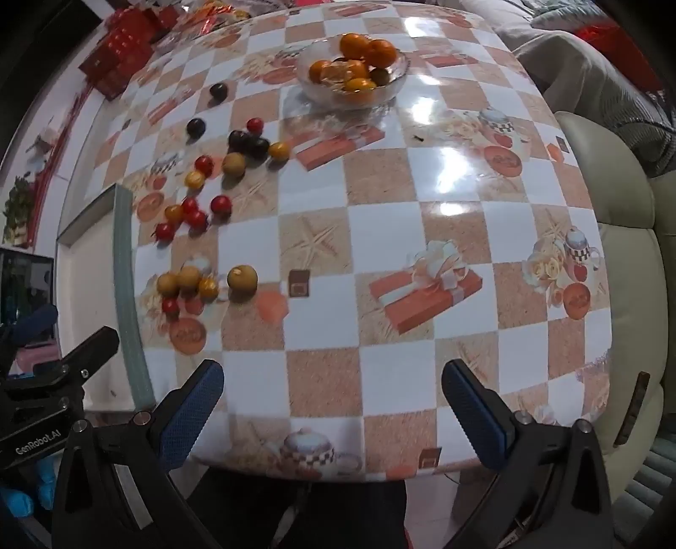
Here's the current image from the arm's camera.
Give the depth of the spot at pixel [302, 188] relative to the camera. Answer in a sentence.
Along the camera's viewing axis, the spot at pixel [302, 188] is 23.5 centimeters out.
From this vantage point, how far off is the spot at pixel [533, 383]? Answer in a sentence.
From the viewpoint of this photo, the spot at pixel [533, 383] is 19.0 centimeters away.
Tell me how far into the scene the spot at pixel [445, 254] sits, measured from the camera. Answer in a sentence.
The spot at pixel [445, 254] is at a depth of 21.4 centimeters.
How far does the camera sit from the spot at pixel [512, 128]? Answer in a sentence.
The photo places the spot at pixel [512, 128] at a depth of 21.4 centimeters.
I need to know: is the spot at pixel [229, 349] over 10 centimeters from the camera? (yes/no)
Yes.
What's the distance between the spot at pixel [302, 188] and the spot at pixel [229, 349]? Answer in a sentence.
The spot at pixel [302, 188] and the spot at pixel [229, 349] are 16.9 centimeters apart.
